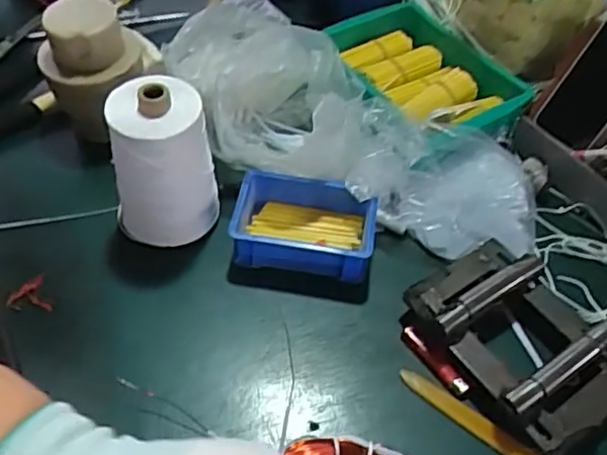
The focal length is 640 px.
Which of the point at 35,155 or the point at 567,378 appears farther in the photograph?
the point at 35,155

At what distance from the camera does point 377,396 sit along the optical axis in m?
0.60

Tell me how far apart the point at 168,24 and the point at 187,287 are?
406 mm

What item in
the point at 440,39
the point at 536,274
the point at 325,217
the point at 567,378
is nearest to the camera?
the point at 567,378

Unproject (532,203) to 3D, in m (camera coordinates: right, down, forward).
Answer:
(0.260, -0.027, 0.730)

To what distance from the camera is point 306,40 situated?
29.58 inches

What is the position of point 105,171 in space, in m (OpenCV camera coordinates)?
(-0.232, -0.066, 0.757)

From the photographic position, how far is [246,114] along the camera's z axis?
28.86 inches

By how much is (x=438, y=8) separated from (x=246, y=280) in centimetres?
47.4

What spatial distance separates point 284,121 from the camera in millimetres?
791

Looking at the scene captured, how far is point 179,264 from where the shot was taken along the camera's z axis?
0.69m

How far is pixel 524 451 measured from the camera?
0.56 meters

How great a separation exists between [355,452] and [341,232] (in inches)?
13.00

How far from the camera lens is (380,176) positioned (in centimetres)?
67.7

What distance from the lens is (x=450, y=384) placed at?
0.60m

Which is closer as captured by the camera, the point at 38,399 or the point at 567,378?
the point at 38,399

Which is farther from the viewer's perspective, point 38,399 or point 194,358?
point 194,358

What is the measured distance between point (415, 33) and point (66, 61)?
17.03 inches

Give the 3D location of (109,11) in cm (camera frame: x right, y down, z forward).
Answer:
(-21.2, -23.6, 70.4)

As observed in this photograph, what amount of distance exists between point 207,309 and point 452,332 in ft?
0.80

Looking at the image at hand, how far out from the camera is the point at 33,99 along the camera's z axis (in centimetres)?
78.7

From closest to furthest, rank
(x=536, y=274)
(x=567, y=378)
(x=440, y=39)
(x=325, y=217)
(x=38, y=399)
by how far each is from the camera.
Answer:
(x=38, y=399) < (x=567, y=378) < (x=536, y=274) < (x=325, y=217) < (x=440, y=39)

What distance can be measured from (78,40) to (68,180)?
0.17 m
